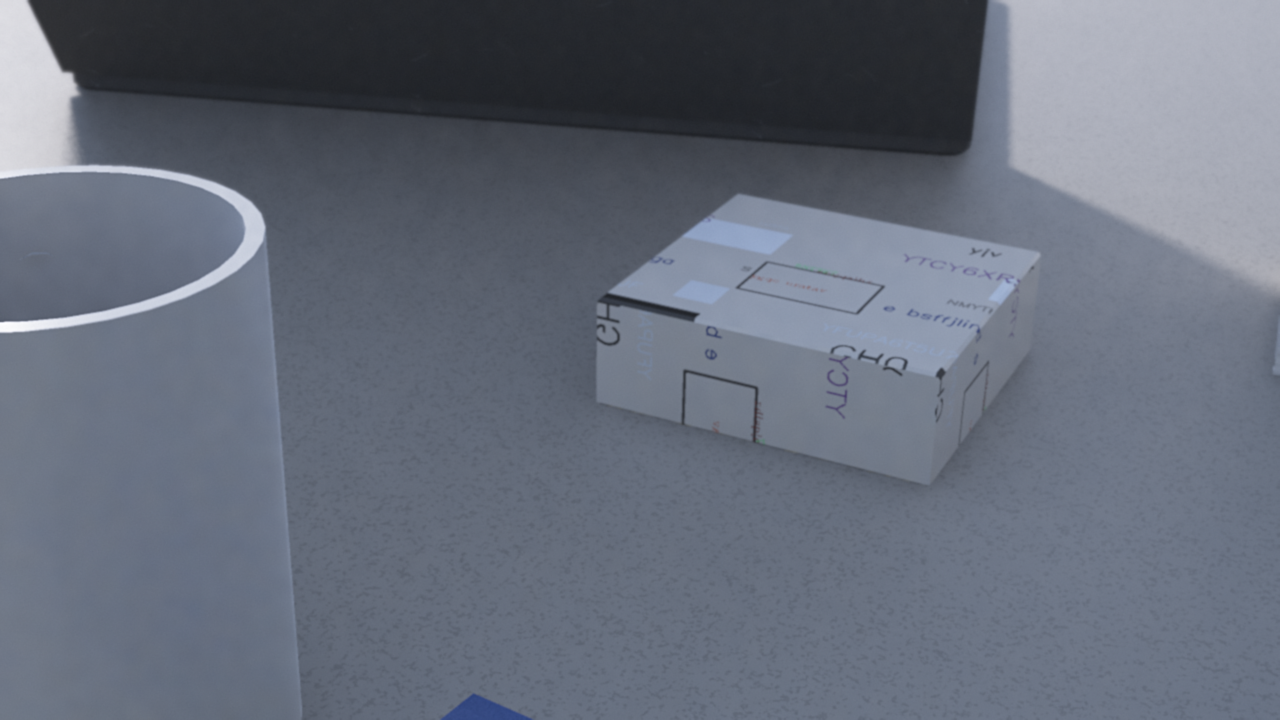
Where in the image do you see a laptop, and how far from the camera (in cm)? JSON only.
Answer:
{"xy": [559, 62], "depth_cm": 61.0}

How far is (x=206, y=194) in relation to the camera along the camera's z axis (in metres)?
0.307

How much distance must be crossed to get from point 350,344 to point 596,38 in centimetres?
17.1

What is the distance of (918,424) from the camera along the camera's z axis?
1.335 ft

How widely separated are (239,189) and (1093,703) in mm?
338

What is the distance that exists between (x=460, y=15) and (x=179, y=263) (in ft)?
0.980

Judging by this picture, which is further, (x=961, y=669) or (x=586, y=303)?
(x=586, y=303)

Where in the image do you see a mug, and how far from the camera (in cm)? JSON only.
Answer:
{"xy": [140, 453], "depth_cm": 27.0}

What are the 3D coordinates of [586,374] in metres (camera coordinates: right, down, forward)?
(-0.014, 0.004, 0.461)

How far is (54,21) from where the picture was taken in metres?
0.636

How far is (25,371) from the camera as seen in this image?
0.846 feet

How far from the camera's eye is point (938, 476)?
417 mm

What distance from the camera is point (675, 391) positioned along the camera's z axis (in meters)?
0.434

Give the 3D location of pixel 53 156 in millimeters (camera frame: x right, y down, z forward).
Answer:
(-194, -67, 599)

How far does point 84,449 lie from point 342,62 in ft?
1.253

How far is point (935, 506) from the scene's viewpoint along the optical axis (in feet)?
1.329

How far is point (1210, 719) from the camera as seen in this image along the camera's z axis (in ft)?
1.105

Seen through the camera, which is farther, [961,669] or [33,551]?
[961,669]

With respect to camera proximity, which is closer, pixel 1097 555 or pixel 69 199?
pixel 69 199
